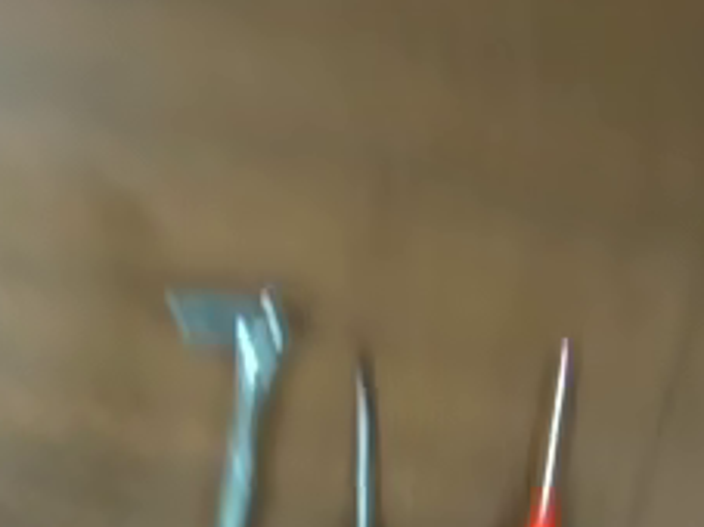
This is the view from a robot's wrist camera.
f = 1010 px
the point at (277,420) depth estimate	33 centimetres.
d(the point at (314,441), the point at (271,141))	10 centimetres.
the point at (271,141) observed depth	34 centimetres.
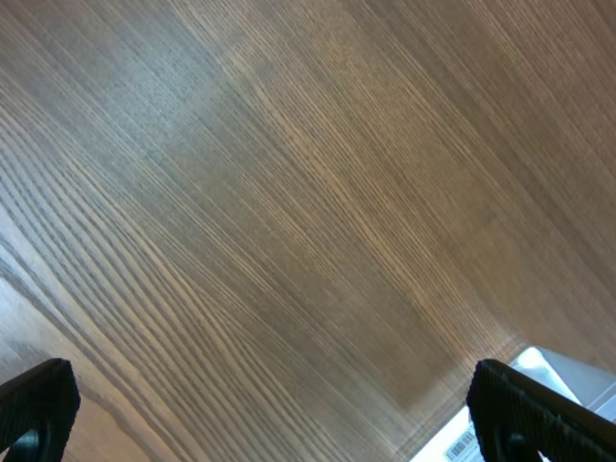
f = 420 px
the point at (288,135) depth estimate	31 centimetres.
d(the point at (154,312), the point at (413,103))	25 centimetres.
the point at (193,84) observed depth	29 centimetres.
